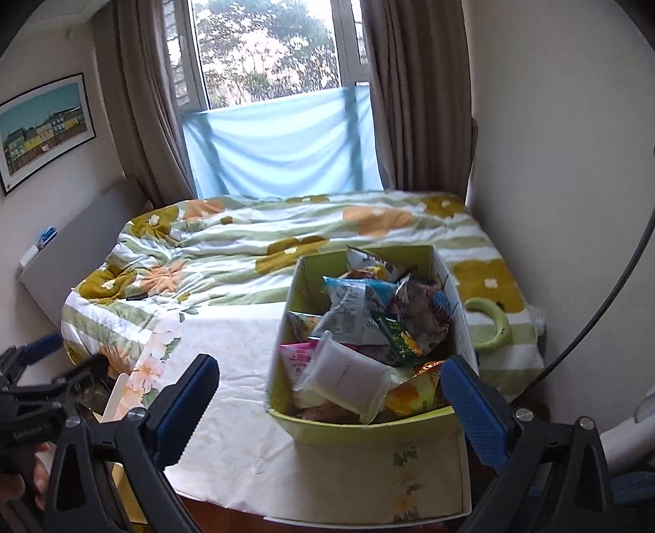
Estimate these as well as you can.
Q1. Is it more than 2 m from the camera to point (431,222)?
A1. No.

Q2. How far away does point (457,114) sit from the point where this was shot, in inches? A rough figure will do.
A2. Its depth is about 46 in.

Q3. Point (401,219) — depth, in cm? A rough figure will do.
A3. The depth is 110 cm.

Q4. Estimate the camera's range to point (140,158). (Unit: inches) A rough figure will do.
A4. Somewhere near 52 in.

